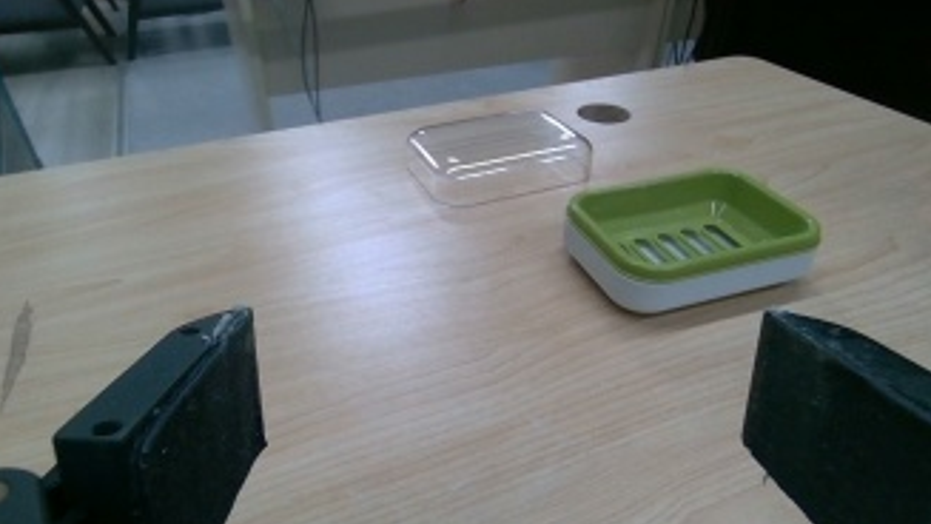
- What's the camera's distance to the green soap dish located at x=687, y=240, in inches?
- Approx. 15.2 inches.
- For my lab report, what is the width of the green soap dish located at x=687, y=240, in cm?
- Approx. 13.6 centimeters.
